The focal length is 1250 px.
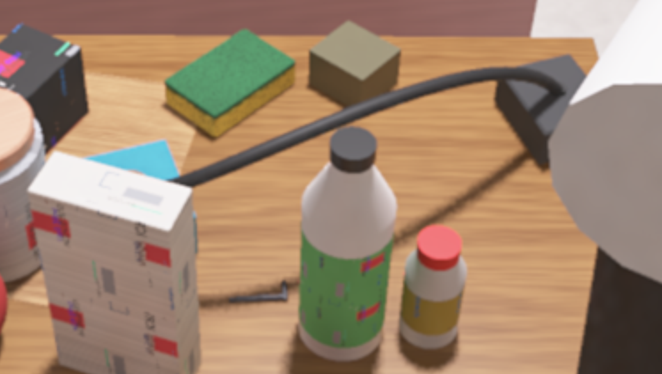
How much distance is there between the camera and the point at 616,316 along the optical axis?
518 millimetres

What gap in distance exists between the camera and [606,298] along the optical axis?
521mm

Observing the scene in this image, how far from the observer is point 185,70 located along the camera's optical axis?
1078 millimetres

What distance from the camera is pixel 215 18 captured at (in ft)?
4.794

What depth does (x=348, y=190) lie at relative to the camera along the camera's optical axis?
0.803 m

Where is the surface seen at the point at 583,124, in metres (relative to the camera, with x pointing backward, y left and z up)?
(-0.436, -0.086, 0.022)

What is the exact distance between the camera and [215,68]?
108.1cm

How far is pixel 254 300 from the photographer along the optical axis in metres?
0.941

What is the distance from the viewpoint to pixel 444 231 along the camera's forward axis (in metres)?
0.876

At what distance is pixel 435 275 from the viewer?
871 mm
